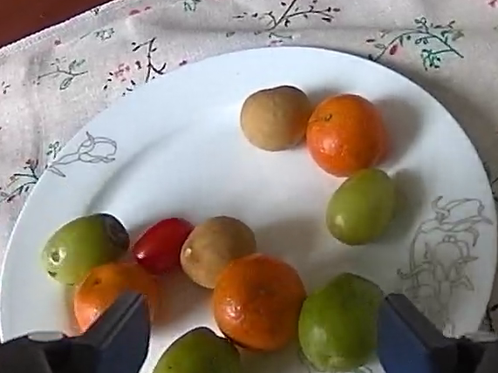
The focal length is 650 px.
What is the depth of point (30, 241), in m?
0.28
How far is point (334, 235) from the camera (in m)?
0.24
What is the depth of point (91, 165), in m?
0.30
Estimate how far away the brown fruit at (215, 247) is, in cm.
24.5
